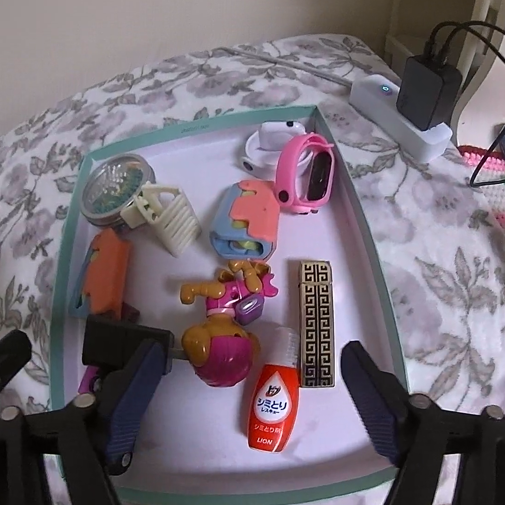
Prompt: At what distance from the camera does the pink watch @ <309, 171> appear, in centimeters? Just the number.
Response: 22.6

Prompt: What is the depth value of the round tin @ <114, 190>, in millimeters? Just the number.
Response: 217

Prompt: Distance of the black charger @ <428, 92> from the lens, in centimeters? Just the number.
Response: 17.1

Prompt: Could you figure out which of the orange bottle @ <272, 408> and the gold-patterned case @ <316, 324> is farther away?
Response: gold-patterned case

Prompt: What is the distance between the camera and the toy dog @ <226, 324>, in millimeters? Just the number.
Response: 156

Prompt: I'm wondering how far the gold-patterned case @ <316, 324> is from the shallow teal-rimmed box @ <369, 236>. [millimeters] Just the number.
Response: 67

